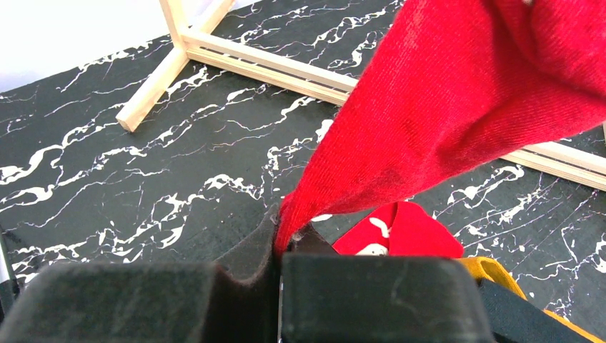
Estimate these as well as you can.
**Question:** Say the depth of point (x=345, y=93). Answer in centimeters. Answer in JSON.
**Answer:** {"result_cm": 39.6}

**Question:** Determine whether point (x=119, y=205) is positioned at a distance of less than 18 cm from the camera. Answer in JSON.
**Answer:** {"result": false}

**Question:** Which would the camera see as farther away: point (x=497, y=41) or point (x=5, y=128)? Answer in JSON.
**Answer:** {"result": "point (x=5, y=128)"}

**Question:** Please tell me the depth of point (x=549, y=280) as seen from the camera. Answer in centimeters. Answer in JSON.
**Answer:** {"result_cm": 33.1}

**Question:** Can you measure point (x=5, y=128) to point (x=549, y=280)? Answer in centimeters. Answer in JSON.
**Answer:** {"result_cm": 63.6}

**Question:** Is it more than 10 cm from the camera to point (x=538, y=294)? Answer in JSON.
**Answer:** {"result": true}

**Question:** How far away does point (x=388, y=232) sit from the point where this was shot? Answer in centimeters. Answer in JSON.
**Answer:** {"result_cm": 33.3}

